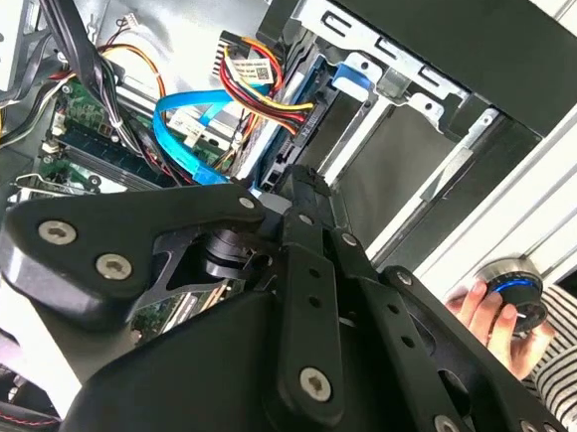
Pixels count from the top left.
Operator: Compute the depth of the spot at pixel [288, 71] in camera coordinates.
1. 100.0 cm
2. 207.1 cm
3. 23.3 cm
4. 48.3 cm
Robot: 3
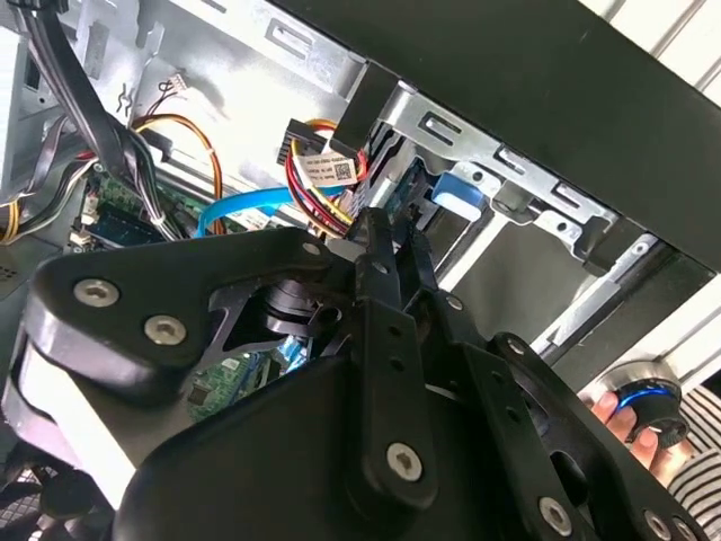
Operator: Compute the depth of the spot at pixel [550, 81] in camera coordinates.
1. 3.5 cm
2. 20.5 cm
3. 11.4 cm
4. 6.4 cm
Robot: 3
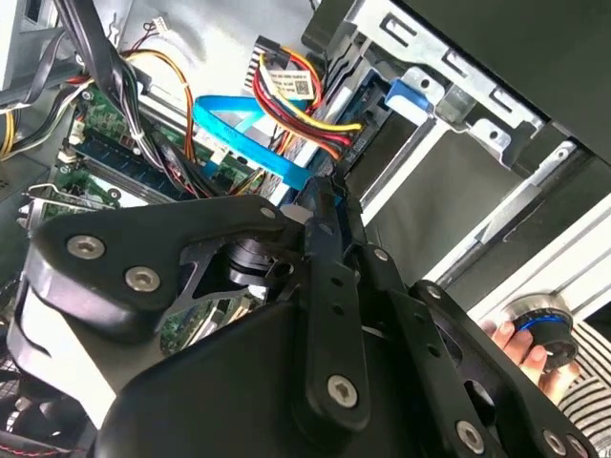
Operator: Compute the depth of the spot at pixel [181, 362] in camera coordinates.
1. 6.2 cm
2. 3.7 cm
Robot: 1
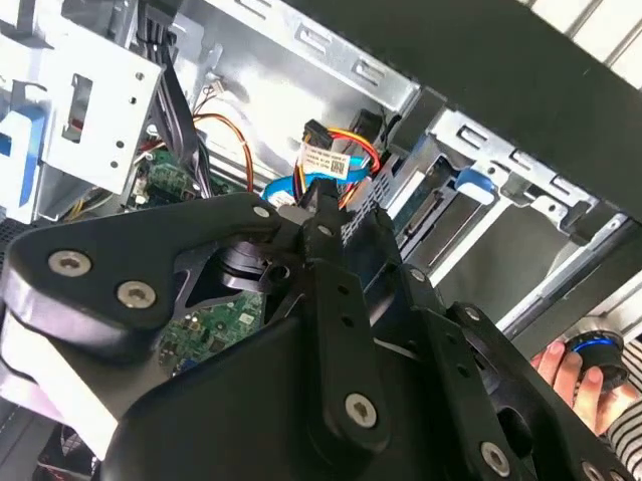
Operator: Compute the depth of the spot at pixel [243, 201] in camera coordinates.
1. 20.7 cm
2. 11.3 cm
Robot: 2
